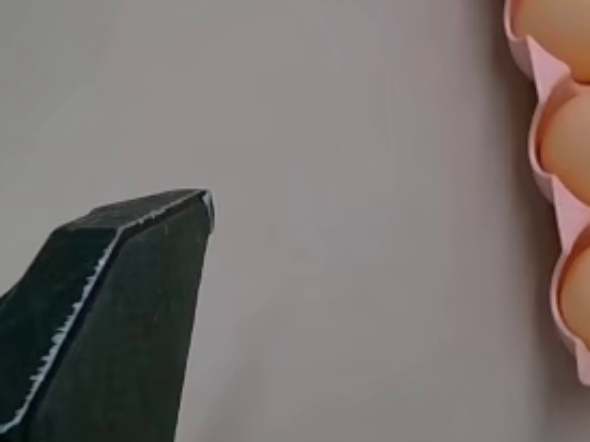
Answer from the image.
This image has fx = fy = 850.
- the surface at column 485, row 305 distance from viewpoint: 0.247 metres
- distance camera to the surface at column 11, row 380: 0.065 metres
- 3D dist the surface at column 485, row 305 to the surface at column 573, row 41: 0.085 metres
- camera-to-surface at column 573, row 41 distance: 0.249 metres
